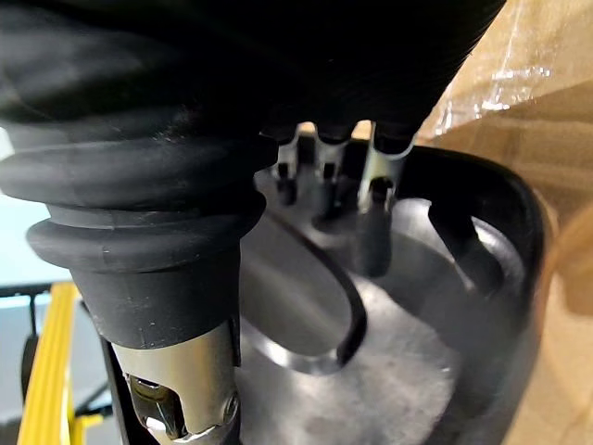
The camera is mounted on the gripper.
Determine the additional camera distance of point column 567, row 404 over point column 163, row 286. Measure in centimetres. 6.6 cm.
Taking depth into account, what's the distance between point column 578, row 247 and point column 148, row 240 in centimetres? 20.5 cm.
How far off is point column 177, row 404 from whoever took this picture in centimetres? 8.9 cm.
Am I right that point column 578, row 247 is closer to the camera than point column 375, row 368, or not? Yes.
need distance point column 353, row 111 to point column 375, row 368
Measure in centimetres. 16.9 cm.
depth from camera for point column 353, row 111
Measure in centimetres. 8.2 cm.
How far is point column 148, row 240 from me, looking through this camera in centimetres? 6.0 cm.
